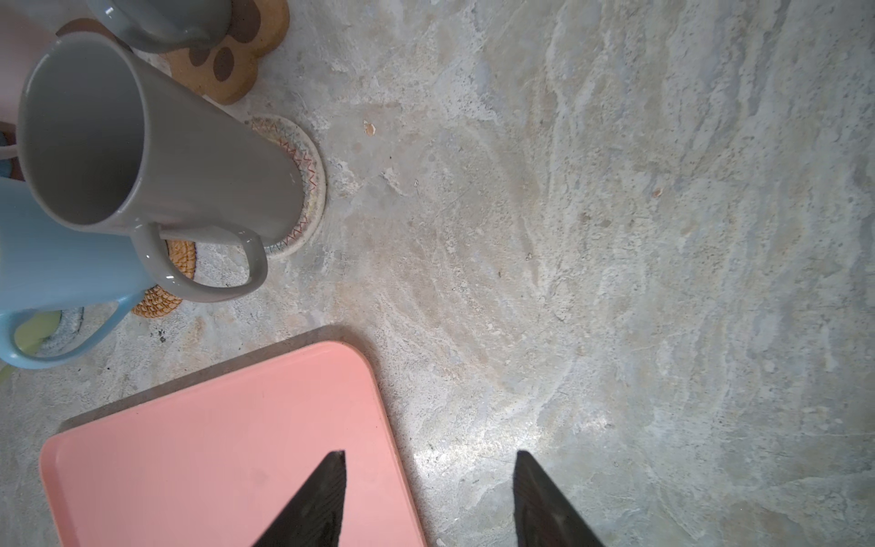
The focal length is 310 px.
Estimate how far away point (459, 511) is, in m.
0.24
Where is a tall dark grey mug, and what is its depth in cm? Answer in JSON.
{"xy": [116, 133], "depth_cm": 17.5}
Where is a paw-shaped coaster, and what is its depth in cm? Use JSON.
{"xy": [220, 71], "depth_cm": 25.2}
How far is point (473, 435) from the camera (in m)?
0.23
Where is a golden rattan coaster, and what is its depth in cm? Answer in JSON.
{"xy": [159, 302], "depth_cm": 28.3}
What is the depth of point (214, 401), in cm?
27.8
